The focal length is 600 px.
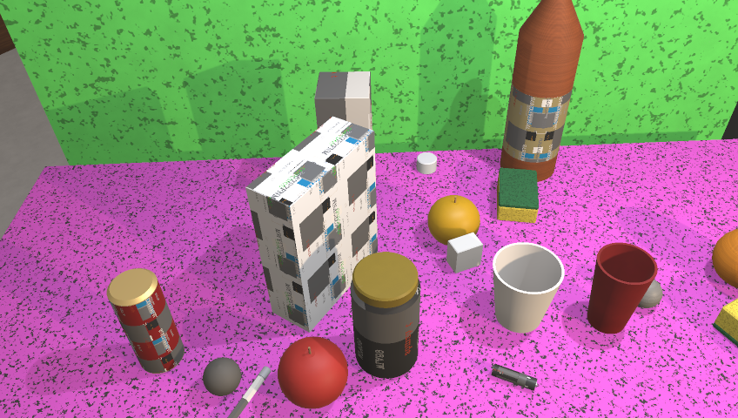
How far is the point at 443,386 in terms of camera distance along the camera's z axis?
695mm

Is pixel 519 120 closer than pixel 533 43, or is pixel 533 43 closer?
pixel 533 43

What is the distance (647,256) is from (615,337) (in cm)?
11.1

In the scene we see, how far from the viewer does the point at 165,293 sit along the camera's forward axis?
31.96 inches

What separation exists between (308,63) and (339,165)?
399 millimetres

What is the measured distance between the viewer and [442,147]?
113.6 centimetres

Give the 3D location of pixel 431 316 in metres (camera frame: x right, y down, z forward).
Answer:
(0.079, 0.137, 0.770)

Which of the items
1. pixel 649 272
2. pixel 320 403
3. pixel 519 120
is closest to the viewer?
pixel 320 403

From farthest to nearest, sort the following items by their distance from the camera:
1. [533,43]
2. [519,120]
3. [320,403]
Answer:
[519,120] > [533,43] > [320,403]

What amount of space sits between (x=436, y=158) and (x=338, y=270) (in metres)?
0.308

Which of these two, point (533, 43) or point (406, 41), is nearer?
point (533, 43)

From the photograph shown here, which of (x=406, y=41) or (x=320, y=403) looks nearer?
(x=320, y=403)

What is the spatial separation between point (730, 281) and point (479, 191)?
360 millimetres

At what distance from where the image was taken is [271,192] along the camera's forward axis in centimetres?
63.2

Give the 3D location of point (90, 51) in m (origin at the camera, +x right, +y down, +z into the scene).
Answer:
(-0.457, -0.257, 0.988)

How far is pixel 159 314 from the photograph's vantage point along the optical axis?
664 mm

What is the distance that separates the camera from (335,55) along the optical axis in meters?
1.004

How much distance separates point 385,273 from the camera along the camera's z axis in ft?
2.086

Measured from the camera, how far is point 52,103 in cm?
105.0

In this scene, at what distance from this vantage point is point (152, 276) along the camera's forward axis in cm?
65.6

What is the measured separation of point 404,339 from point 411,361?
55mm

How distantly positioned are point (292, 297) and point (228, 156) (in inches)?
19.30

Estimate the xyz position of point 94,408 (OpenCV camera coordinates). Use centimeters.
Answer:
(-31.3, 22.7, 68.7)
